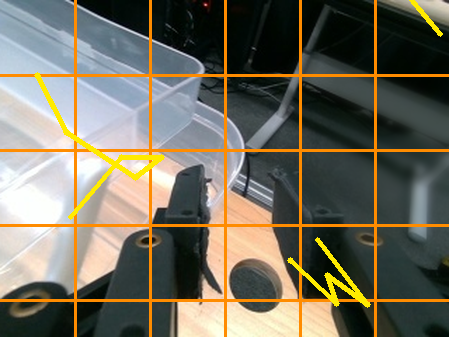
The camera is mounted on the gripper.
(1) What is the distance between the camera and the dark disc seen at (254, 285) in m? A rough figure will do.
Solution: 0.28 m
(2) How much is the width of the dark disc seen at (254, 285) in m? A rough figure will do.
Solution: 0.05 m
